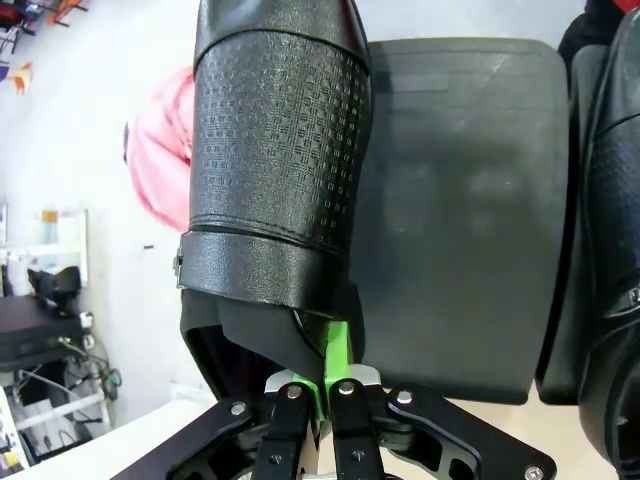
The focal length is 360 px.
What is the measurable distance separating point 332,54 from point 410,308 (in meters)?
0.19

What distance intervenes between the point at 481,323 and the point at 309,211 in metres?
0.18

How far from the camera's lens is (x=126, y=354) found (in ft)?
6.12

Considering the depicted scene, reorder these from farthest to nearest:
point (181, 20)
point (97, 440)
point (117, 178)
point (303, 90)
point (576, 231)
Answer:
point (117, 178) → point (181, 20) → point (97, 440) → point (576, 231) → point (303, 90)

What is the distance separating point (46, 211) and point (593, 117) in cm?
281.6

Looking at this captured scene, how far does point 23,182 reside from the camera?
2.39 m

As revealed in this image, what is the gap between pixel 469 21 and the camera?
72.4cm

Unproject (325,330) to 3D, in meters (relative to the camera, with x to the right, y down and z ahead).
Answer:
(0.001, 0.029, 0.124)

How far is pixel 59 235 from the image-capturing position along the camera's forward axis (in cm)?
188.2

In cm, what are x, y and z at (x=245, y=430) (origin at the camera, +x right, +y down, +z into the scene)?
(-2.2, 5.3, 9.4)

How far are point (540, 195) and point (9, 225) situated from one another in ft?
12.96

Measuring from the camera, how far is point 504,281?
0.22 m

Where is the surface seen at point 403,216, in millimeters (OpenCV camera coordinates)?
(53, -19, 232)

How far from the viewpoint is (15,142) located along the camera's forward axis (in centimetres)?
248.3

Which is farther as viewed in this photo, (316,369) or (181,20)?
(181,20)

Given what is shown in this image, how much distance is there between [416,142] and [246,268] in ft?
0.49

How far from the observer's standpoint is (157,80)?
5.408ft

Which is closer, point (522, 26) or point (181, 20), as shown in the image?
point (522, 26)

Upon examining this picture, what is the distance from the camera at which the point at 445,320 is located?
0.799ft

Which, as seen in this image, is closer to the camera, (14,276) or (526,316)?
(526,316)

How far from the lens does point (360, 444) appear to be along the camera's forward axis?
8.0 centimetres

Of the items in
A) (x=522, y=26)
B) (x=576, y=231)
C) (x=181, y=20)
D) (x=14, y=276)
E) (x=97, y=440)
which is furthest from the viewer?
(x=14, y=276)

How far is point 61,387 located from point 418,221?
265.6cm
